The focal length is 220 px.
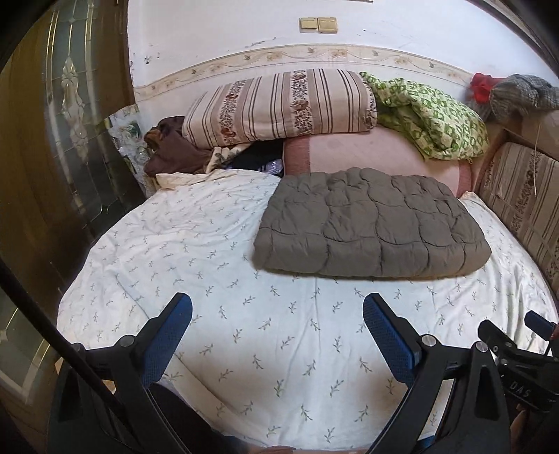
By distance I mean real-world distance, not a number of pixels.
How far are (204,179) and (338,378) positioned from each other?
0.810 metres

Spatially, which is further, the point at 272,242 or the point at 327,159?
the point at 327,159

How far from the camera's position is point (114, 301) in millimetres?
346

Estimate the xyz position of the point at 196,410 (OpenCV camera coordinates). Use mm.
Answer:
(-116, 248, 209)

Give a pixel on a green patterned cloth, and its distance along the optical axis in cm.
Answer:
[433,118], 51.6 cm

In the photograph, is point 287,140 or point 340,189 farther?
point 287,140

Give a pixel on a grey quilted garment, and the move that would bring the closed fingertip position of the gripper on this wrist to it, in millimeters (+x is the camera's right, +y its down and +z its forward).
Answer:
(370, 223), offset (172, -55, 248)

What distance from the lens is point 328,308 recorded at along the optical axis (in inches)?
14.03

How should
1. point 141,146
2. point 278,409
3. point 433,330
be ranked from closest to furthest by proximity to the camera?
point 278,409, point 433,330, point 141,146

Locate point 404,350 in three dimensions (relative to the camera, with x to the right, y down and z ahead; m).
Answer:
(0.048, 0.044, 0.063)

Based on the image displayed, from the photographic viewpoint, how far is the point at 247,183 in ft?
2.554

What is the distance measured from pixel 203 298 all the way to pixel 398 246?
1.232 feet

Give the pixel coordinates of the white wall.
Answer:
(384, 31)

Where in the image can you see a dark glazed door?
(63, 122)

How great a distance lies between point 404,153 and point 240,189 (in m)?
0.644

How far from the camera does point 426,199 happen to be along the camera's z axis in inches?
17.34

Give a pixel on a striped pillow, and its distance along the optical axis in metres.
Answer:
[279,104], 0.698 metres

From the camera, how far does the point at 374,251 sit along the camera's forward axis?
0.360m

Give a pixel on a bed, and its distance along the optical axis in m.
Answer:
[244, 331], 0.325 m

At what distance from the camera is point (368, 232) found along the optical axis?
0.371m

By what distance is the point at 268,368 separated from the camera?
10.72 inches

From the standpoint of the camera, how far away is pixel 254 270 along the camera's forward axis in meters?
0.446

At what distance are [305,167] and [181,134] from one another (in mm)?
551
